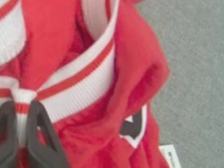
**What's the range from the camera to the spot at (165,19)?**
About 241 millimetres.

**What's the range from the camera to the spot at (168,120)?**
About 211 millimetres.

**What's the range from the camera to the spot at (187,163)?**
About 208 millimetres.

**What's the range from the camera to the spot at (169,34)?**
About 238 millimetres.

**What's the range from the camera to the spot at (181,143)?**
About 211 millimetres.

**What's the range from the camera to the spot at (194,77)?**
About 236 millimetres.

